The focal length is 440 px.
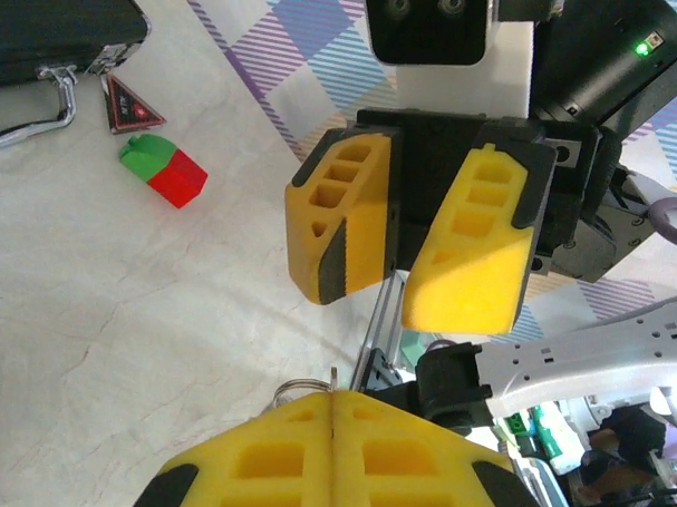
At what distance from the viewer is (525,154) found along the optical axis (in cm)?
13.7

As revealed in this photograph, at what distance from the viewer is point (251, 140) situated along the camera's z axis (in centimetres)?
58.0

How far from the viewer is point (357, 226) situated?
139 millimetres

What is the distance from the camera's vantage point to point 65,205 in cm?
32.0

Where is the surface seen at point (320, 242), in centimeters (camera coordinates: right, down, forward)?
(-0.5, -0.3, 12.2)

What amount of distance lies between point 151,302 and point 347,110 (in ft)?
1.487

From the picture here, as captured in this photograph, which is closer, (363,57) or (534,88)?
(534,88)

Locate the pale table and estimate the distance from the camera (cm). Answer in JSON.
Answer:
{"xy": [112, 315], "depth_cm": 31.5}

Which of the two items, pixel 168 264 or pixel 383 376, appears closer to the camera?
pixel 168 264

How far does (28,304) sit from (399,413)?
11.15 inches

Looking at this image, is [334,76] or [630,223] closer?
[630,223]

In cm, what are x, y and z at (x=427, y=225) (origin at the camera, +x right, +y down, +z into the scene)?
(3.7, -1.2, 18.2)

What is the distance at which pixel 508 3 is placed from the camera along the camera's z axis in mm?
136

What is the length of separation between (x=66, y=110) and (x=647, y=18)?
38.1 cm

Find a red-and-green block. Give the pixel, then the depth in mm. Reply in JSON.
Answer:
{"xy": [163, 169], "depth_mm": 387}

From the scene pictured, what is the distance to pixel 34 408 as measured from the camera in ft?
0.822

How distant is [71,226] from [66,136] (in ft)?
0.275

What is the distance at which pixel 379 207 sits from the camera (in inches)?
6.17

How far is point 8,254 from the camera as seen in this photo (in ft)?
0.899
